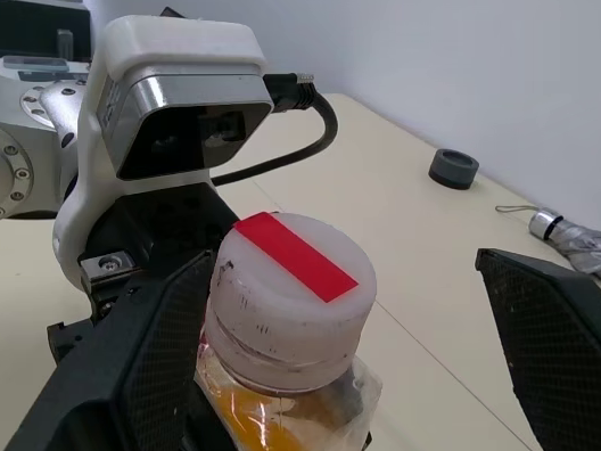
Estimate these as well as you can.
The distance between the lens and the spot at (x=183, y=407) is 8.0 cm.
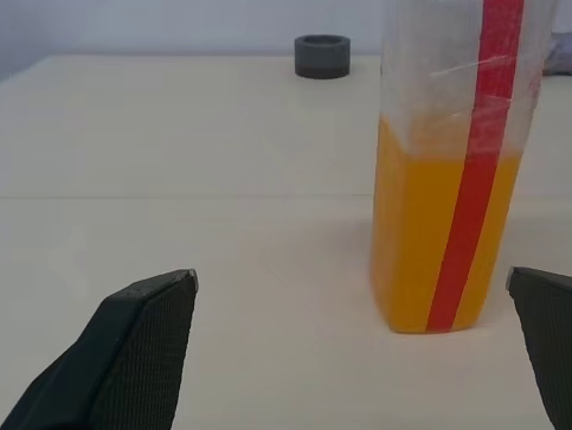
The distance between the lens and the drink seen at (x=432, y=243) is 17.1 cm.
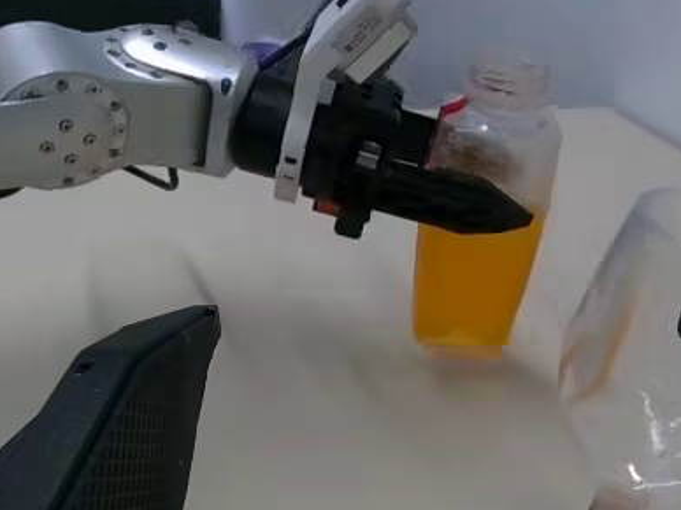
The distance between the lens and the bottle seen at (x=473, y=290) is 36.3 cm.
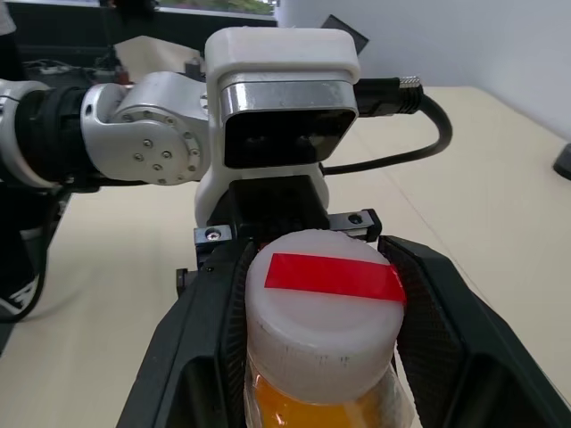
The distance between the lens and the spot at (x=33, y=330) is 25.9 cm.
